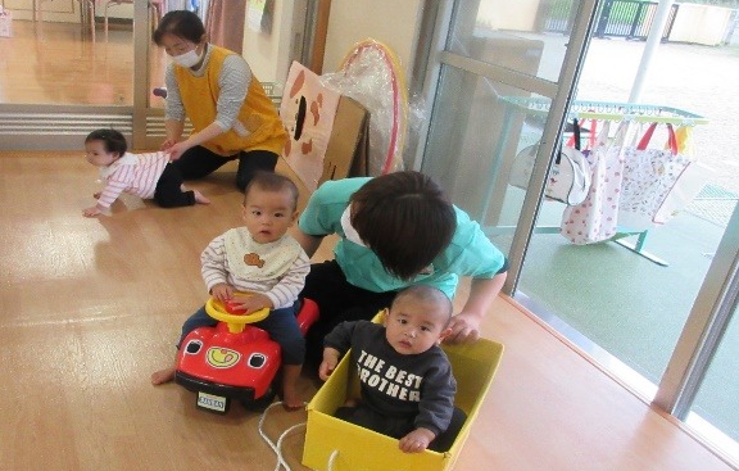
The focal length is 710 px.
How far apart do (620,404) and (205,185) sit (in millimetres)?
2165

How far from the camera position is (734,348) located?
2.69m

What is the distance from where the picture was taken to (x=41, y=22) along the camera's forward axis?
4899 millimetres

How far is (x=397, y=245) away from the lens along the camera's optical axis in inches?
56.9

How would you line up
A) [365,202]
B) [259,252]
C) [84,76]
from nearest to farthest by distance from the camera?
[365,202] → [259,252] → [84,76]

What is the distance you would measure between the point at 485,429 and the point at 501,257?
0.46 m

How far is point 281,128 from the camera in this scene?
3.48 meters

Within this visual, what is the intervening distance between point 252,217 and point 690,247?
2770 mm

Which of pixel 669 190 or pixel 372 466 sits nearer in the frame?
pixel 372 466

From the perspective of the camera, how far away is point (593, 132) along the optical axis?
10.2ft

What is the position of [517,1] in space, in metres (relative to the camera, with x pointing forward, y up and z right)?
(2.80, 0.90, 0.57)

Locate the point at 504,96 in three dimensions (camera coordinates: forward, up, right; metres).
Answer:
(2.90, 0.56, 0.54)

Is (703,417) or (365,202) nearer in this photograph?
(365,202)

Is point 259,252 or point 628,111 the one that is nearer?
point 259,252

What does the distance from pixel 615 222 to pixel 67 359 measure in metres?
2.33

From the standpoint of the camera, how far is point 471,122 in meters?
3.08

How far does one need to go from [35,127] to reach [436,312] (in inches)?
110

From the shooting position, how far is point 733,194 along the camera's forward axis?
387cm

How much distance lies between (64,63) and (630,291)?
421cm

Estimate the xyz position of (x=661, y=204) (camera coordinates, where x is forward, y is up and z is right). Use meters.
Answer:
(3.11, 0.13, 1.25)

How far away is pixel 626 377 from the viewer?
2225 mm

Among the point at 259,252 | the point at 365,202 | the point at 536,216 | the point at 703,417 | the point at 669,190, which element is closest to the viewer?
the point at 365,202

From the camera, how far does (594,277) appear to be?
126 inches
